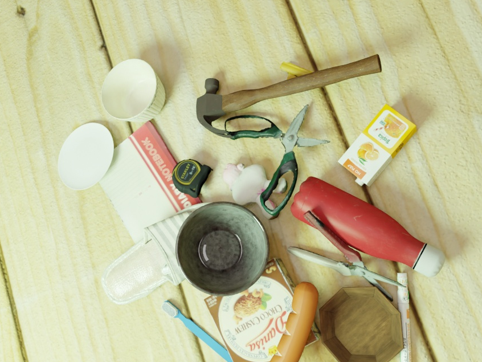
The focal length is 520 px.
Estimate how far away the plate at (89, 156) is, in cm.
100.3
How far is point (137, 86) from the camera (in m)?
0.93
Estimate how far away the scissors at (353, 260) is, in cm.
81.1
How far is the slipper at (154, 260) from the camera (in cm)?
90.8
